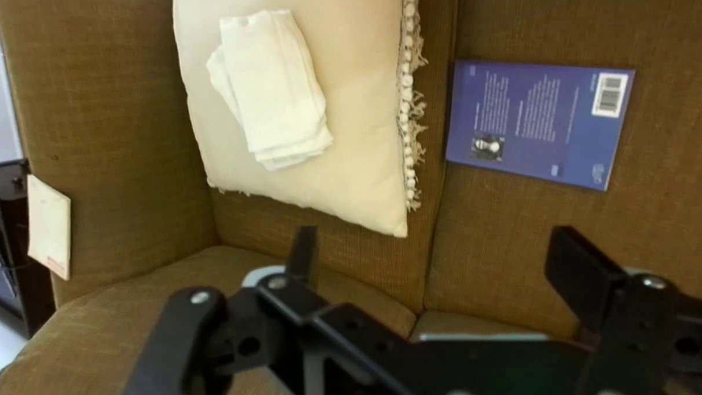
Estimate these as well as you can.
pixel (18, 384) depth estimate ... 24.5 inches
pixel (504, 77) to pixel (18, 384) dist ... 32.7 inches
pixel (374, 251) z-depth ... 31.8 inches
